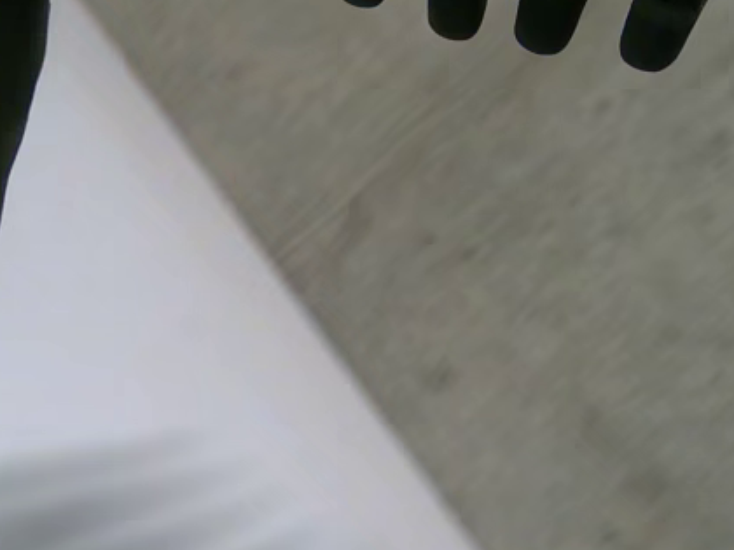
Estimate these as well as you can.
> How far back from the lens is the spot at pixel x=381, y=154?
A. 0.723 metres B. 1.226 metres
A.
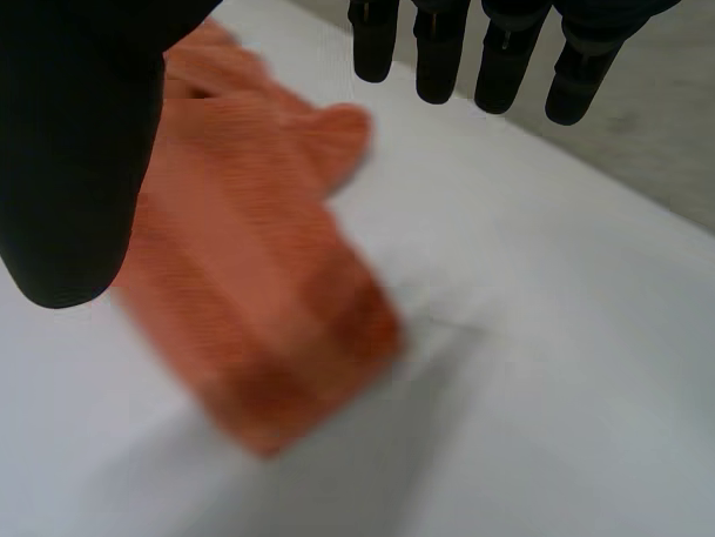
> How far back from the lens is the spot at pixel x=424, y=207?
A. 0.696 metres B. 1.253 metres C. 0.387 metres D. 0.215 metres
C.
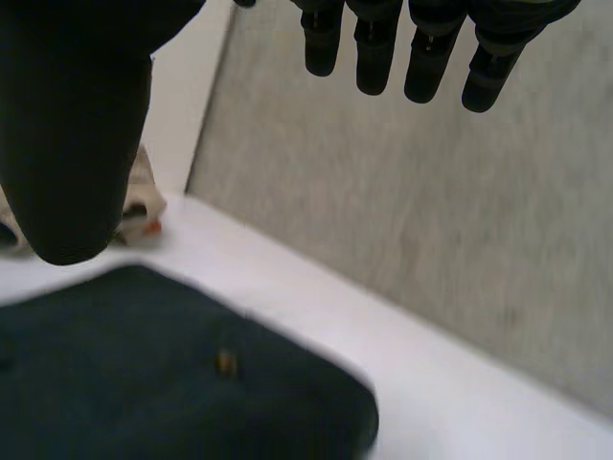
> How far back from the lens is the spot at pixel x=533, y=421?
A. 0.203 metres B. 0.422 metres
B.
